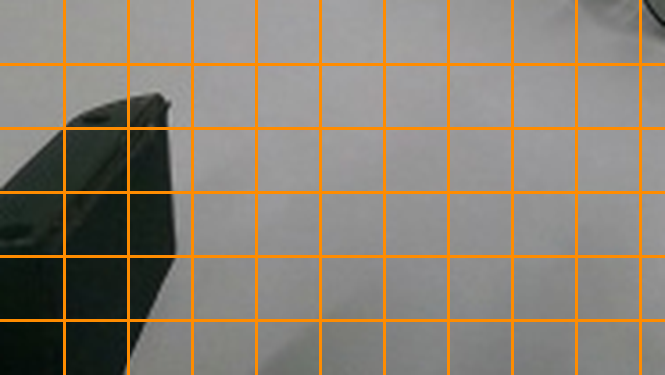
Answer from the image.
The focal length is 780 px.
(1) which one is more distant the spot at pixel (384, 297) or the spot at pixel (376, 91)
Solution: The spot at pixel (376, 91)
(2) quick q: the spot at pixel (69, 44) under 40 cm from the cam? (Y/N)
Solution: Y
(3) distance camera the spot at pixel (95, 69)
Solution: 16.3 cm
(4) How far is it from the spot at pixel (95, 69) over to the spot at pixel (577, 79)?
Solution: 10.3 cm
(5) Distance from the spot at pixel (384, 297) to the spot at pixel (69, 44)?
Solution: 9.0 cm
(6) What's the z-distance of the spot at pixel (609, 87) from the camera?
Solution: 16.3 cm
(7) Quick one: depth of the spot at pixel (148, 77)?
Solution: 16.2 cm
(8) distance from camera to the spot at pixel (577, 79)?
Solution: 16.4 cm
